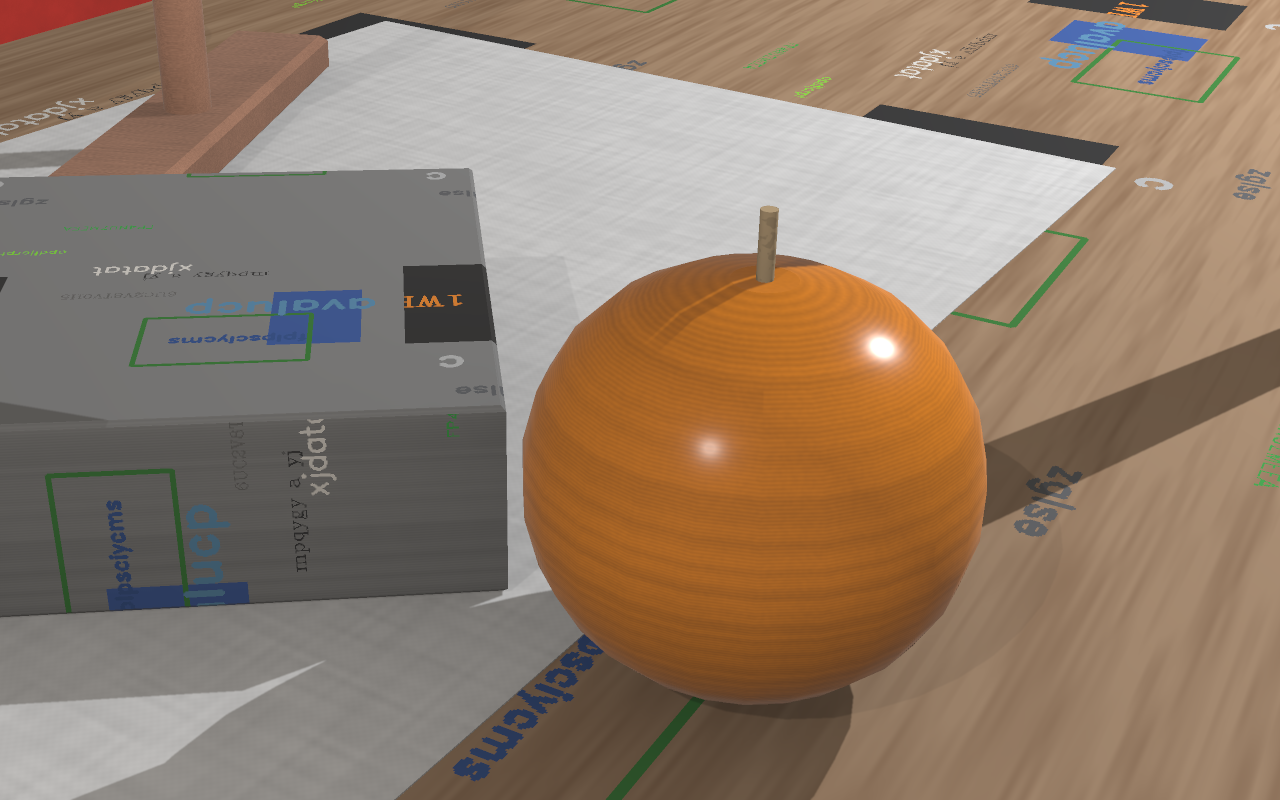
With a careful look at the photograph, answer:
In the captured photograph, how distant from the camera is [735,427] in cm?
21.0

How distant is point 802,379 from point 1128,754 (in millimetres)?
75

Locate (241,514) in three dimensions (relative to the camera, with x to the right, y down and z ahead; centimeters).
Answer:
(-6.1, 1.7, 25.5)

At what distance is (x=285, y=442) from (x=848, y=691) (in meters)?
0.09

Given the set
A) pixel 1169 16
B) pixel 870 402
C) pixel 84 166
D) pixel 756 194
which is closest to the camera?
pixel 870 402

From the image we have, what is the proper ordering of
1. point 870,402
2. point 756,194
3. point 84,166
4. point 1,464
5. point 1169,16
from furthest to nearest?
point 1169,16 > point 756,194 > point 84,166 > point 1,464 > point 870,402

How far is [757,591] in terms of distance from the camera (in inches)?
8.32

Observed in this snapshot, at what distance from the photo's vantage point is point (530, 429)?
235 millimetres

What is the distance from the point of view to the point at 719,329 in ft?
0.71

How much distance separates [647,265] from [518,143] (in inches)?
3.66

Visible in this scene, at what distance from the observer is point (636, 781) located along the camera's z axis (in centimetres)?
22.8

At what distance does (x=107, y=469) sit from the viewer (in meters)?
0.25

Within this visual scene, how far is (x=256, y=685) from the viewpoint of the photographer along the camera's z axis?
245mm

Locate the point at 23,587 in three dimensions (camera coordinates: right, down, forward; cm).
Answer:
(-9.4, 2.9, 25.5)

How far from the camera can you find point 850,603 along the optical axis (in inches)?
8.45

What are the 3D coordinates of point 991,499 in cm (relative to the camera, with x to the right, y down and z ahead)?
(6.3, 1.8, 29.9)

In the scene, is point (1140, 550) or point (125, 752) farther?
point (1140, 550)

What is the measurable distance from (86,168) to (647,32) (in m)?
0.23

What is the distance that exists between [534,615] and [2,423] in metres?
0.08

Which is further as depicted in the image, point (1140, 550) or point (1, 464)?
point (1140, 550)

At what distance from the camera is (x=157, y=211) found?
1.051 ft

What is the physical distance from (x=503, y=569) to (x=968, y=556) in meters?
0.08
